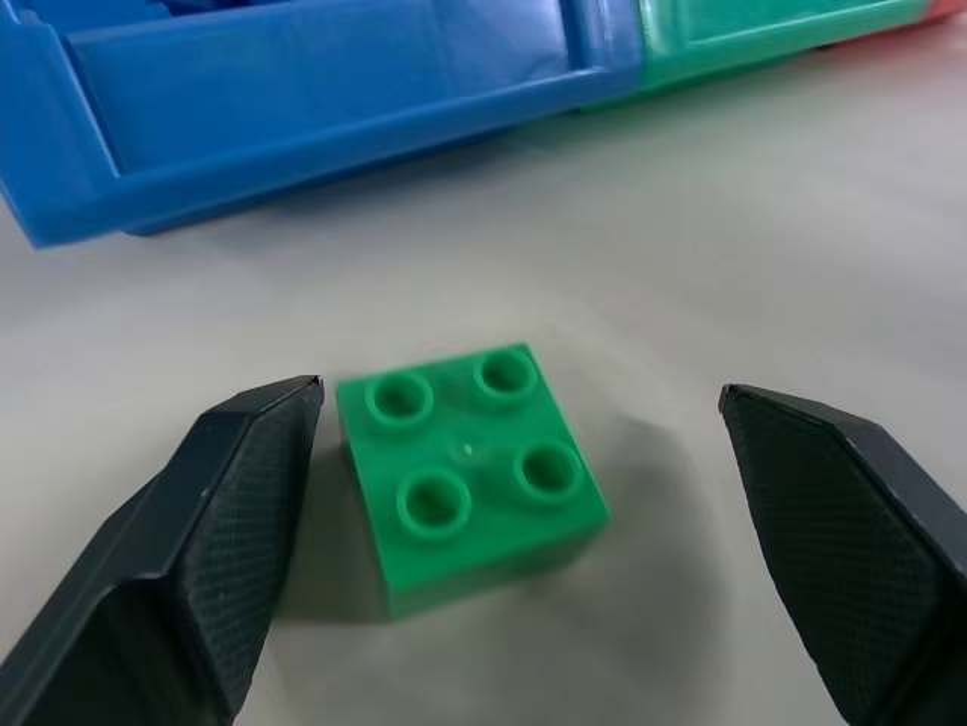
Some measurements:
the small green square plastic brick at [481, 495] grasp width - 3 centimetres
